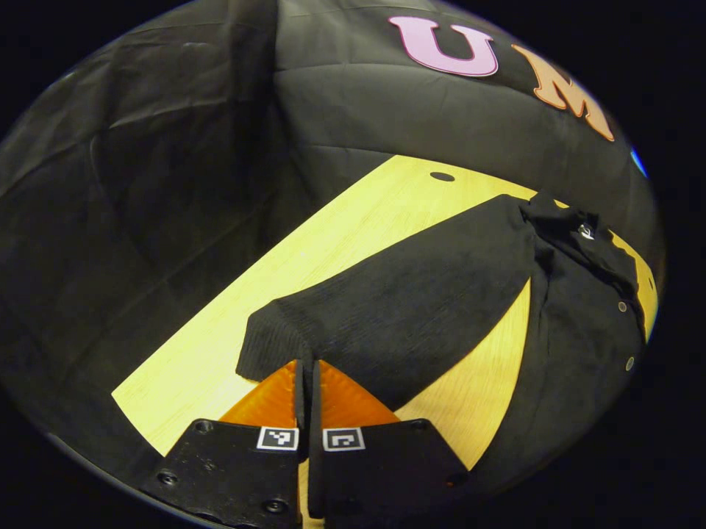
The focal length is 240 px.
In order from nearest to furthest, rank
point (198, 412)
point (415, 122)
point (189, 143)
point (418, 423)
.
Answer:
1. point (418, 423)
2. point (198, 412)
3. point (189, 143)
4. point (415, 122)

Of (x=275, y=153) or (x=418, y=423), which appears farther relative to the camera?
(x=275, y=153)

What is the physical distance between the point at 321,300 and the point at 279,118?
77.3cm

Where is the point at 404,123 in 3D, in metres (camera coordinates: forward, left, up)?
(0.534, -0.165, 0.447)

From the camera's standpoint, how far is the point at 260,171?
59.5 cm

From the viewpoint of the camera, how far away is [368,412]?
0.264 ft

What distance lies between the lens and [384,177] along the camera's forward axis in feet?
1.382

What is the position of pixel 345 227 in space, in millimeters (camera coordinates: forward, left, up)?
(277, 9, 51)

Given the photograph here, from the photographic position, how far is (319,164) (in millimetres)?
721

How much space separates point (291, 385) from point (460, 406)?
111mm

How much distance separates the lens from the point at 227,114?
40.5 cm

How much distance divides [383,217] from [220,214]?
40.2 centimetres

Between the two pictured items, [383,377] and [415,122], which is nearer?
[383,377]

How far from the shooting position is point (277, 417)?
0.235ft

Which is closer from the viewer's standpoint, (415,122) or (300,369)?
(300,369)

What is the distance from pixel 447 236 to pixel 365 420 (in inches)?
9.31

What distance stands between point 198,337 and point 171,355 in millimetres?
31

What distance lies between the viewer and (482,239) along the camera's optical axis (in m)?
0.257

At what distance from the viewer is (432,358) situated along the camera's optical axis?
0.144 metres

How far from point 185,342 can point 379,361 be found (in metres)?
0.151

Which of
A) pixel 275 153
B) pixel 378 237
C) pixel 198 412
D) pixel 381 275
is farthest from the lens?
pixel 275 153

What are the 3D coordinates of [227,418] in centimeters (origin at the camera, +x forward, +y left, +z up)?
(6.4, 4.7, -7.2)

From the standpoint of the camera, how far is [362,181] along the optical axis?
1.320 feet
